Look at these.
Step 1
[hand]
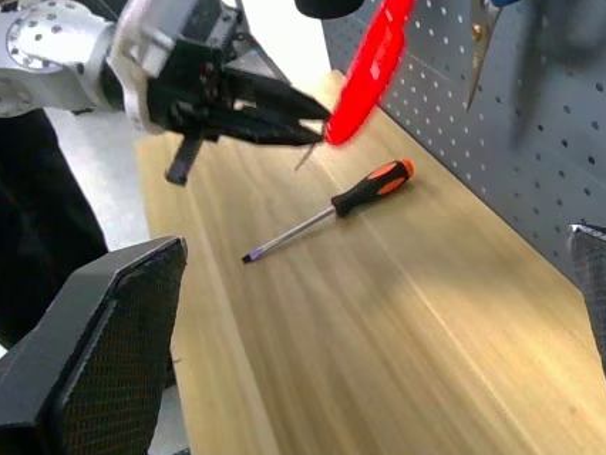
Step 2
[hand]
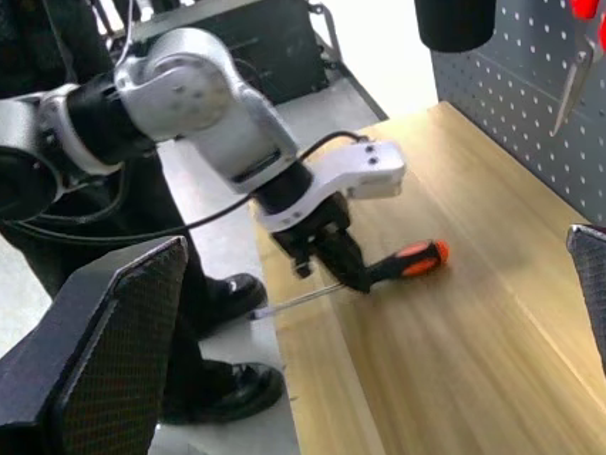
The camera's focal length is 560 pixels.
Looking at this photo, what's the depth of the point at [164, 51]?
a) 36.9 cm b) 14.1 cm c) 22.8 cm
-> a
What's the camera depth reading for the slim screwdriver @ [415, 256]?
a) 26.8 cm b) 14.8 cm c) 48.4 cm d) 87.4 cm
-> c
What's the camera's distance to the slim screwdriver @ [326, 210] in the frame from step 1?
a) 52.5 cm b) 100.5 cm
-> a
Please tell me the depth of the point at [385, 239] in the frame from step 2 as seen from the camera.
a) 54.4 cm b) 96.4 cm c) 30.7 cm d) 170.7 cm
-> a
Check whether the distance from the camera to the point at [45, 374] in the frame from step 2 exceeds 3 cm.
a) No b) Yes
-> b
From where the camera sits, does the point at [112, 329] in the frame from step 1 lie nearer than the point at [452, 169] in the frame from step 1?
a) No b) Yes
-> b
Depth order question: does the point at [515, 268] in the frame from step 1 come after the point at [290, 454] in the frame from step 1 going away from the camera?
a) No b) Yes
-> b
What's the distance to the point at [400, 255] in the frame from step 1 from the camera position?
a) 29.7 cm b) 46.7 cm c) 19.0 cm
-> b
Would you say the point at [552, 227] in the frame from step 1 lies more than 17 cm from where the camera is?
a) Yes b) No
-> a
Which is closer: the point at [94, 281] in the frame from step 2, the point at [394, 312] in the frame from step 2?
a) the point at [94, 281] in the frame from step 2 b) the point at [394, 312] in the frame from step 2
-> a
